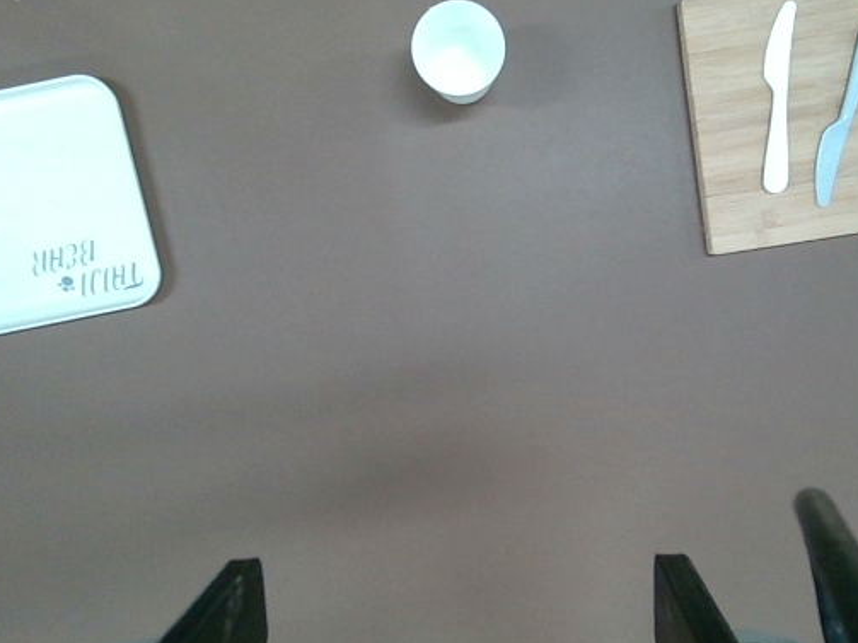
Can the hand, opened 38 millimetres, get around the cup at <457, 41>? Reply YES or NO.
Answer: NO
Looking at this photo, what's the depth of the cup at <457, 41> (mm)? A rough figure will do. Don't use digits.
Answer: five hundred seventy millimetres
